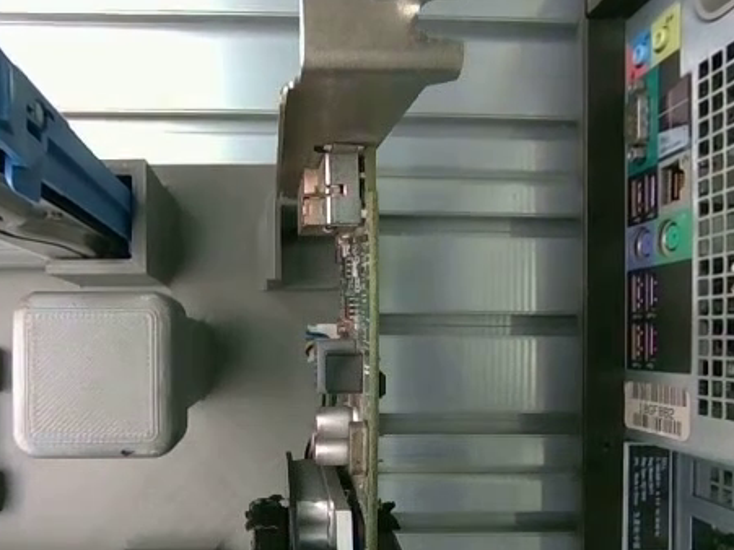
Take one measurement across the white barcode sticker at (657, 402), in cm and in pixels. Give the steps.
True size ≈ 1.7 cm
Edges: (657, 383), (657, 433)
Apparent size = 433 − 383 = 50 px
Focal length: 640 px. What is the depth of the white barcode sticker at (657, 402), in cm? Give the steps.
Distance from the camera = focal length × true size ÷ apparent size = 640 × 1.7 ÷ 50 = 21.8 cm
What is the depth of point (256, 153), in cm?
25.6
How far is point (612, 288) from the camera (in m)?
0.239
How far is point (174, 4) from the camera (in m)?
0.255
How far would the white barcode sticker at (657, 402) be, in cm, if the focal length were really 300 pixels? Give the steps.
Distance from the camera = focal length × true size ÷ apparent size = 300 × 1.7 ÷ 50 = 10.2 cm
